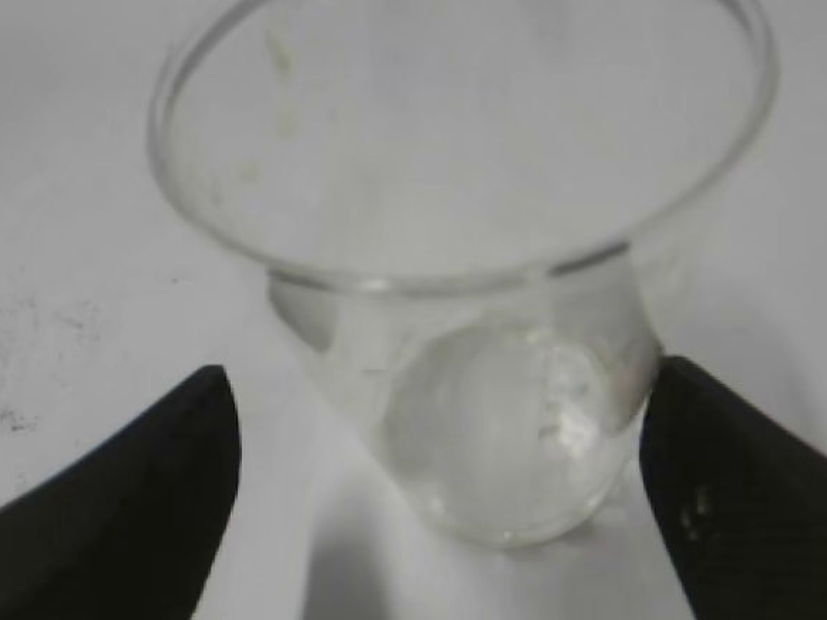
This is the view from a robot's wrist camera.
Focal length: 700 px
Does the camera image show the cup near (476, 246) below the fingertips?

No.

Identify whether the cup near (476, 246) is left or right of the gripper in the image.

The cup near (476, 246) is positioned to the gripper's right.

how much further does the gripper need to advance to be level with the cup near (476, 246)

To be level with the cup near (476, 246), the gripper must still advance 7.4 centimeters.

